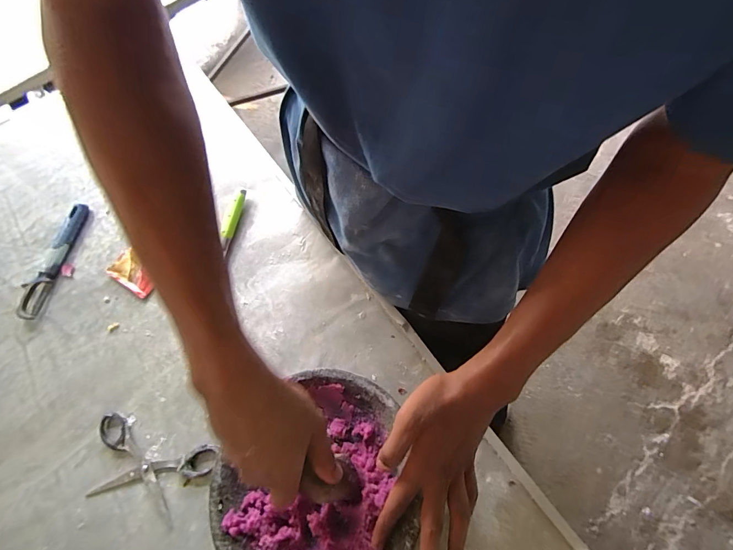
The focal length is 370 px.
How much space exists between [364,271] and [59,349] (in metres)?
0.418

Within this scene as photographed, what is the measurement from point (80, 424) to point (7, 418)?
96mm

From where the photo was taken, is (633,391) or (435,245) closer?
(435,245)

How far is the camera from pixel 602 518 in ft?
3.061

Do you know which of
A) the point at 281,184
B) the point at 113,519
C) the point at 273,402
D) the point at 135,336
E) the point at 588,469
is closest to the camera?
the point at 273,402

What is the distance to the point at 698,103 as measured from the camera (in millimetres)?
188

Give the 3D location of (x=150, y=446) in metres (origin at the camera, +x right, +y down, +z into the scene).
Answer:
(-0.249, 0.198, 0.432)

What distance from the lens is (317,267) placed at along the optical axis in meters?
0.511

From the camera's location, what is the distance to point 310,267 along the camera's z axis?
1.678ft

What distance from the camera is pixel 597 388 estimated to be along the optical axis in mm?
1052

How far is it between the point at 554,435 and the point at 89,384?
108.2 centimetres

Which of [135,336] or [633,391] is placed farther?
[633,391]

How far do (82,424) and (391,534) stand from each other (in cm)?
38.2

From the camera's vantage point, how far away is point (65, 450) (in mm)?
437

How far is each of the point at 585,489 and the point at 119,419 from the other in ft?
3.562

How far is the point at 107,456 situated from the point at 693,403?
136.8cm

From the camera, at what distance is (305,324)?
478mm

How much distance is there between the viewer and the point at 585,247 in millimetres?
286

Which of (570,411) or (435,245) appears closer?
(435,245)

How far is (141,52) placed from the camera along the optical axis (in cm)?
21.1

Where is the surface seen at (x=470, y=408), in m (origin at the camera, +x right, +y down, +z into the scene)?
(0.092, 0.117, 0.324)

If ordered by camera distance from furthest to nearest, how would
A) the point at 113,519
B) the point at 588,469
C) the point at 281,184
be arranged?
the point at 588,469, the point at 281,184, the point at 113,519

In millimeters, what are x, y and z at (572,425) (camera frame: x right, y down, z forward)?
(582, 424, 1028)
